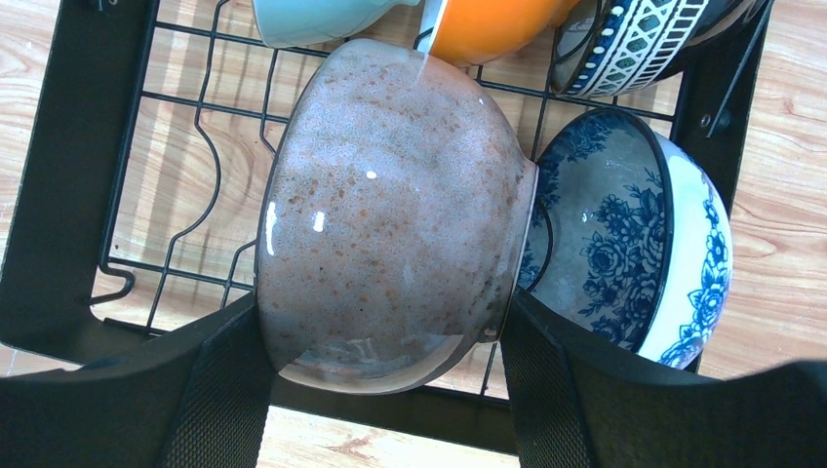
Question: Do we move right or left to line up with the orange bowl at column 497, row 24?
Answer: Right

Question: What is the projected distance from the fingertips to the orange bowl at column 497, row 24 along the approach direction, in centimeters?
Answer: 7.8 centimeters

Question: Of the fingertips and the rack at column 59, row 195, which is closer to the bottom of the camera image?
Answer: The fingertips

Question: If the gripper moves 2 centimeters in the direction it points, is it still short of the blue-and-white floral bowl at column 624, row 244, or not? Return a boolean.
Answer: True

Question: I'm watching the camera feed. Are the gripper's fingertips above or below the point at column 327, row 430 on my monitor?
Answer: Above

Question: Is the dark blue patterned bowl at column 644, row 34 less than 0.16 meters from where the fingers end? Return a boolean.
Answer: True

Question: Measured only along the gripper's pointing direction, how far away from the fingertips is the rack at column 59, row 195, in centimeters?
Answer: 5.1 centimeters

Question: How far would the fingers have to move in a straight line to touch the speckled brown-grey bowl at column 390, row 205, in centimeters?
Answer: 5.8 centimeters

